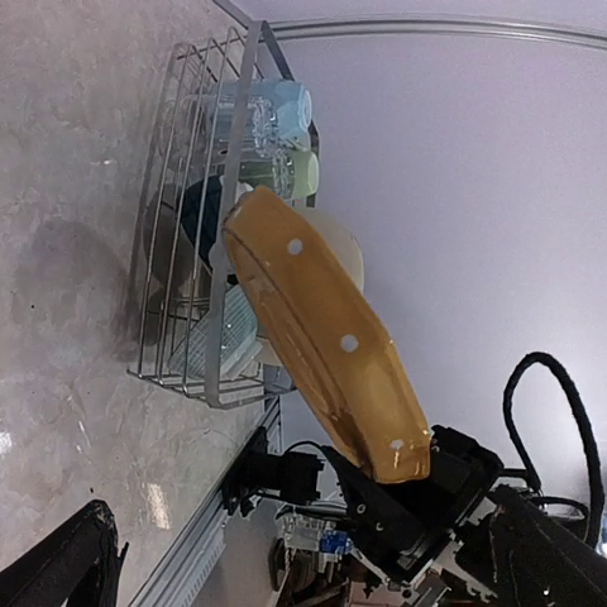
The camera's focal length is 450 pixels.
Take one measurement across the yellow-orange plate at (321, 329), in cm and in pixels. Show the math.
Real size ≈ 18.1 cm
Opposite edges: (240, 201), (419, 479)
Size in pixels = √((419 − 240)² + (479 − 201)²) = 331 px
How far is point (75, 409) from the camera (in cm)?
34.1
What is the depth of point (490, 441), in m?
0.844
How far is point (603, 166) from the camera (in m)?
0.660
